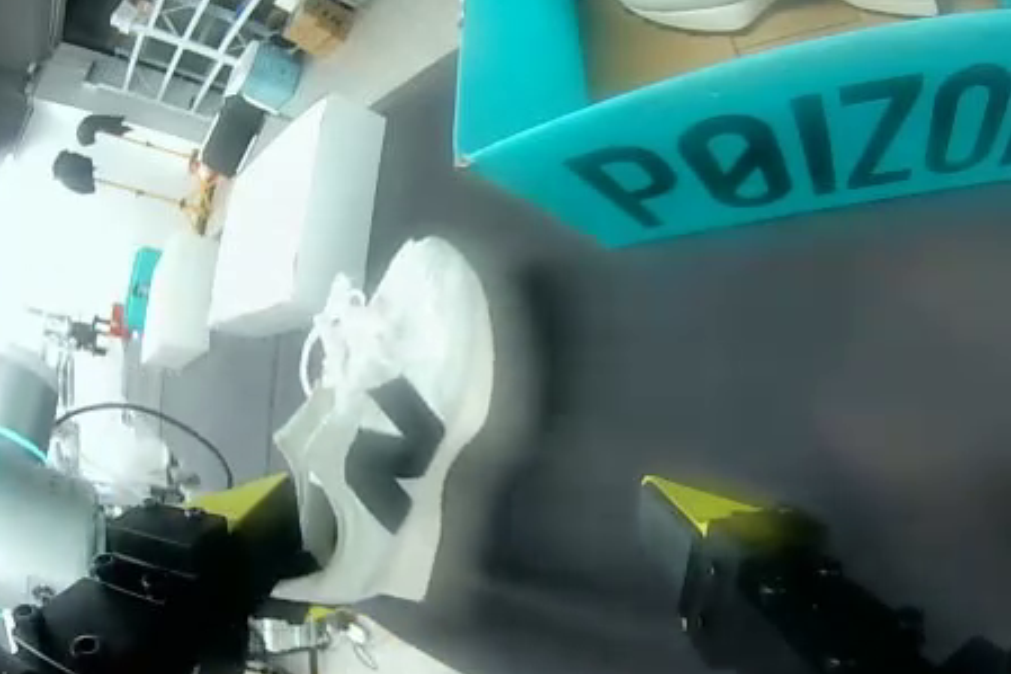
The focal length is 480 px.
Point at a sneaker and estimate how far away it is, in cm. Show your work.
Pixel: (401, 391)
Edges: (308, 400), (459, 451)
Span in the image = sqrt((459 - 308)**2 + (451 - 400)**2) = 159 px
Actual span ~ 11.1 cm
Distance = focal length * actual span / span in the image = 480 * 11.1 / 159 = 33.5 cm
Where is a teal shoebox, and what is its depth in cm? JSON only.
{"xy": [807, 127], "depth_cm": 16.5}
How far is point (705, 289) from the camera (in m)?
0.293
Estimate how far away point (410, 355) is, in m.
0.320
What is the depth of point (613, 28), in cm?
36.9
